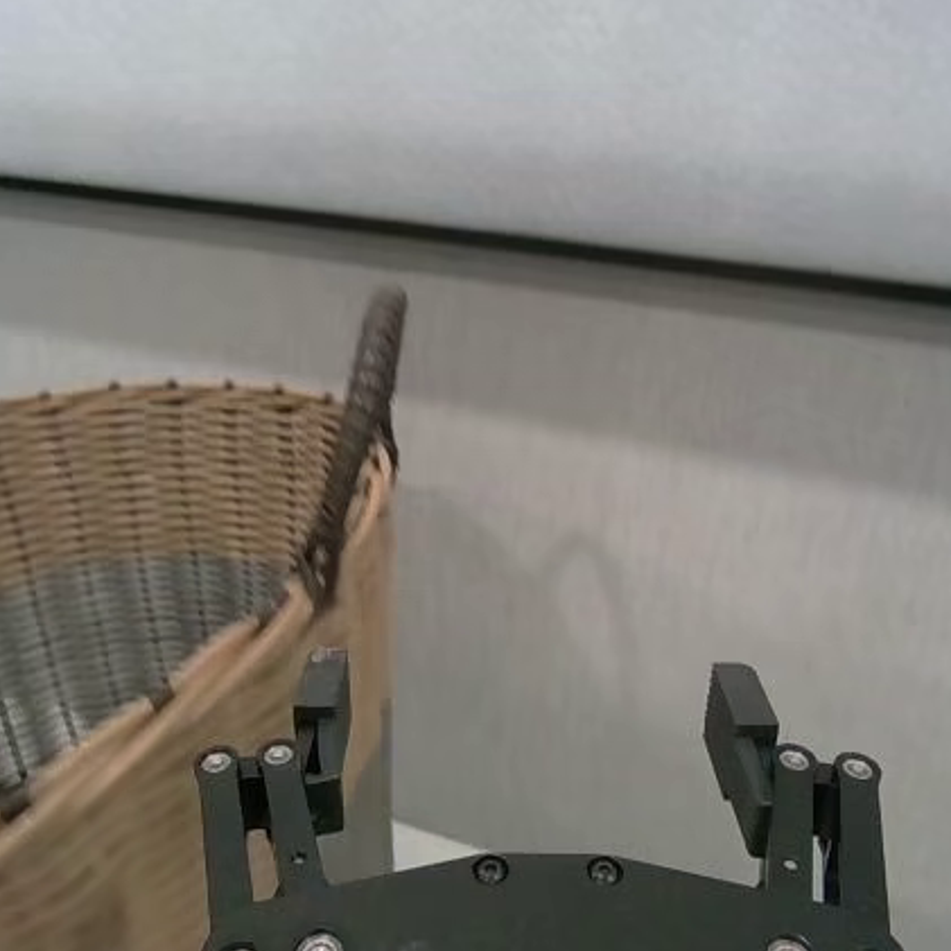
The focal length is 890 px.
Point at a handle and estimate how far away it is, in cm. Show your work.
Position in the image: (376, 355)
Edges: (326, 601), (405, 295)
Size in pixels = √((405 - 326)² + (601 - 295)²) = 316 px
Physical size ≈ 11.3 cm
Depth = focal length × physical size / size in pixels = 890 × 11.3 / 316 = 31.8 cm
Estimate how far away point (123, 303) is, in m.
0.685
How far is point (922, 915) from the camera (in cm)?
65.1
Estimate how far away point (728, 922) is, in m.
0.104
